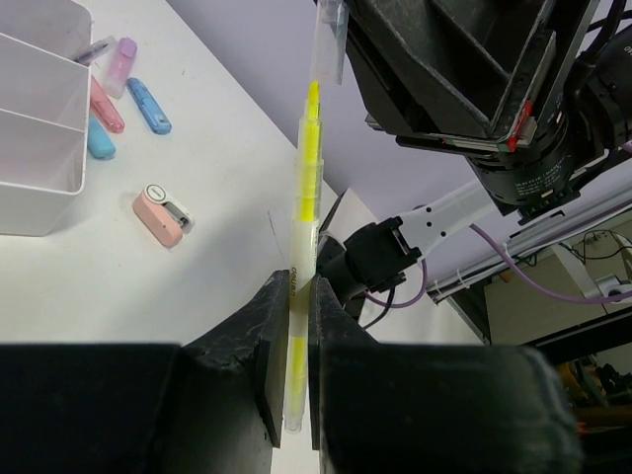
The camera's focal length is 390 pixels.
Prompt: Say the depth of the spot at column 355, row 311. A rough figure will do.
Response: Approx. 25 inches.

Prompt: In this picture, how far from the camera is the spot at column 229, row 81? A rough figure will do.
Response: Approx. 28 inches.

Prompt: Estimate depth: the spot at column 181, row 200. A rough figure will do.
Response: Approx. 19 inches.

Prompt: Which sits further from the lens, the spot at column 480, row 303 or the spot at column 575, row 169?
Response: The spot at column 480, row 303.

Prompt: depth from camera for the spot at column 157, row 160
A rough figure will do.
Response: Approx. 19 inches.

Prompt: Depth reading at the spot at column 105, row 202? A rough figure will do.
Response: Approx. 16 inches.

